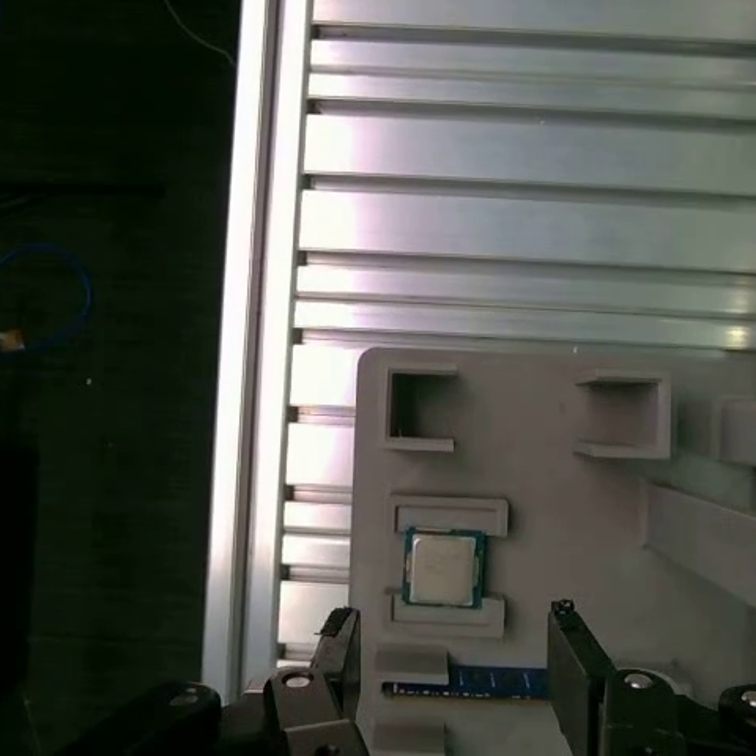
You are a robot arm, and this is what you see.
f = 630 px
The chip less wide than 8 cm? Return a boolean.
Answer:
true
What's the camera's distance to the chip? Roughly is fine.
Answer:
29 cm
